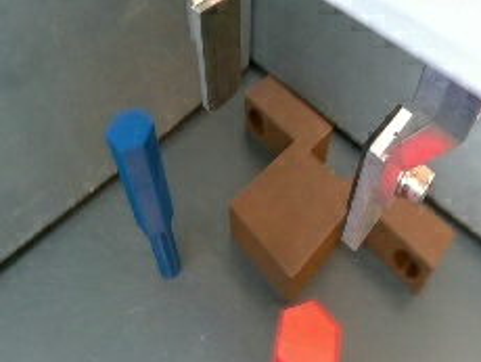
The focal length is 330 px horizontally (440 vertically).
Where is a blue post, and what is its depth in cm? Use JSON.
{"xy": [132, 141], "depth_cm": 15.3}
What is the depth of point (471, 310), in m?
0.227
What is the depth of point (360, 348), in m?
0.214
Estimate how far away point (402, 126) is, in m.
0.109
